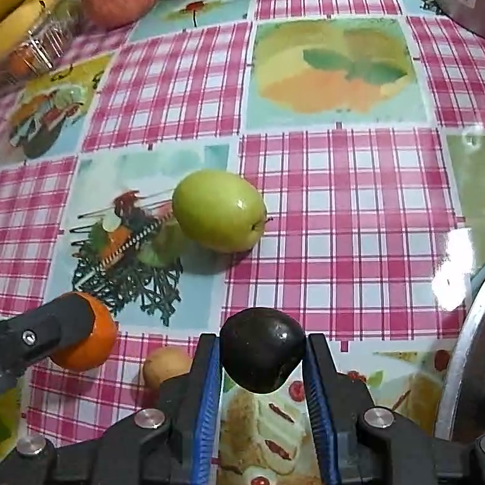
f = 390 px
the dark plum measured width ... 25 millimetres
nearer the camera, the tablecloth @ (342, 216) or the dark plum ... The dark plum
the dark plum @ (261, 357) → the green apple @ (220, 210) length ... 86 millimetres
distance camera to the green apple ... 176 millimetres
